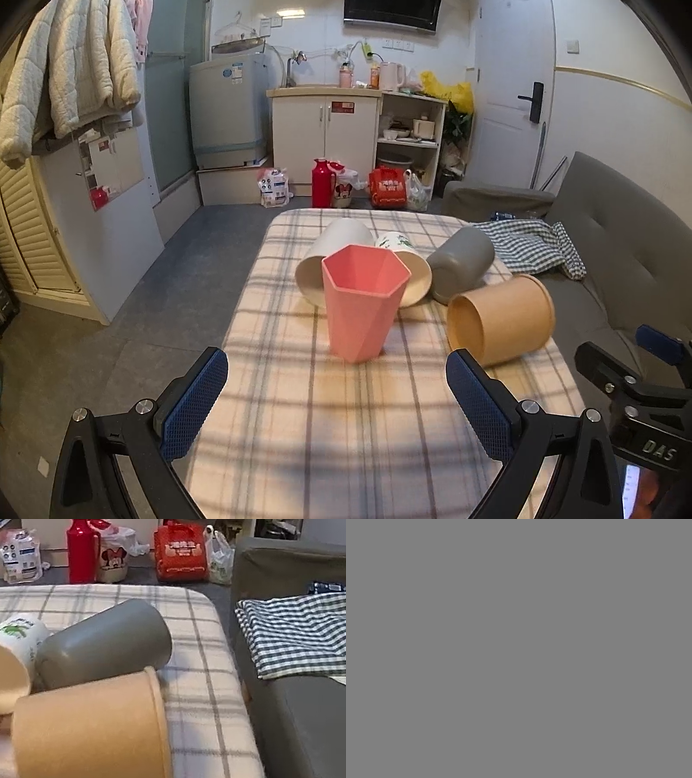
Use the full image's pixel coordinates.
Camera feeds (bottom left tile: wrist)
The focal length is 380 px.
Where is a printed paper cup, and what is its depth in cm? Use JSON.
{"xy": [2, 664], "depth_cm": 29.4}
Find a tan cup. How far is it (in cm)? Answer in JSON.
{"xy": [94, 741], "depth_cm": 20.6}
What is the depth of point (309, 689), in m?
0.673
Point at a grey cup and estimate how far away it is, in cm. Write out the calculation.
Location: (107, 642)
Edges: (35, 655), (168, 629)
Size in pixels = √((168 − 35)² + (655 − 629)²) = 136 px
Actual size ≈ 11.4 cm
Distance = focal length × actual size ÷ size in pixels = 380 × 11.4 ÷ 136 = 31.9 cm
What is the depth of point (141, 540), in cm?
176.6
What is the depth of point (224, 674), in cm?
36.5
